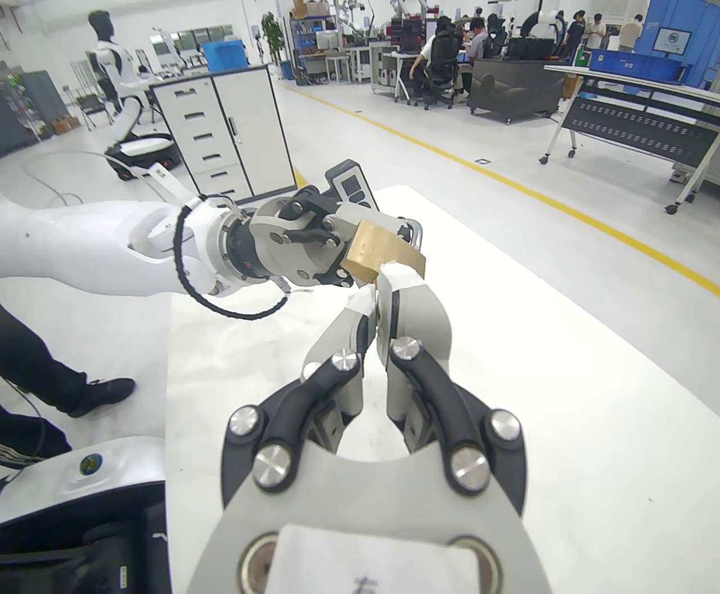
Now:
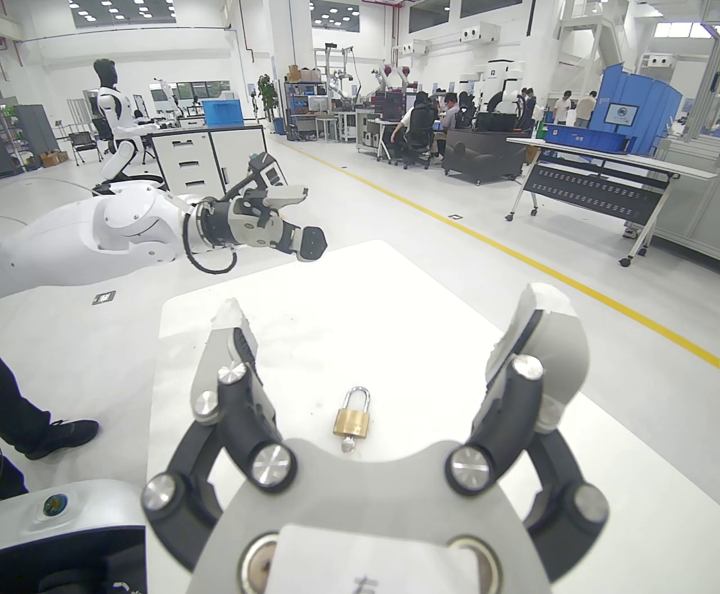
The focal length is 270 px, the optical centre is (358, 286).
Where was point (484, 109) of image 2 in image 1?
[516, 34]
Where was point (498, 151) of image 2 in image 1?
[532, 83]
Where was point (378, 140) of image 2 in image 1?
[395, 77]
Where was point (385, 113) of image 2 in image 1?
[403, 45]
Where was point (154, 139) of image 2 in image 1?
[156, 91]
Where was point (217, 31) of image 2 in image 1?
out of view
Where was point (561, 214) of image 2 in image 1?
[602, 155]
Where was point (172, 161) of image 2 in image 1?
[178, 114]
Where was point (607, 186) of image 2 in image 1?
[657, 122]
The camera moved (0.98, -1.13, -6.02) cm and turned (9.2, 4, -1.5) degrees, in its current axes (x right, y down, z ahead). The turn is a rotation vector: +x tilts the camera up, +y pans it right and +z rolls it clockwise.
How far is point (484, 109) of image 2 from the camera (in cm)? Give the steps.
Match in image 1: (516, 34)
Lens distortion: too large to triangulate
Depth ≈ 457.6 cm
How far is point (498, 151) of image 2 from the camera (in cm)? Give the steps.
Match in image 1: (532, 83)
Lens distortion: too large to triangulate
Depth ≈ 405.0 cm
